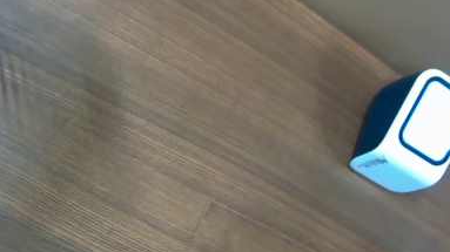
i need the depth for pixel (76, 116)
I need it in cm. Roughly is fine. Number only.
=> 35
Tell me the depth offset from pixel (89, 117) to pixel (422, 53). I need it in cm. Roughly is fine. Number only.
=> 15
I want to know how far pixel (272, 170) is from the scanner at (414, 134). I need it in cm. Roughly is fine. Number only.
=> 16
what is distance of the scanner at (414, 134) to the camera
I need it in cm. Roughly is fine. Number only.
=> 43
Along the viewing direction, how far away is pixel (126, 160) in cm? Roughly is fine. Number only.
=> 36
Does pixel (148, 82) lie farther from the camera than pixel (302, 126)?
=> no
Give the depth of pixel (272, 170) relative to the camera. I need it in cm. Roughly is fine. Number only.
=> 43
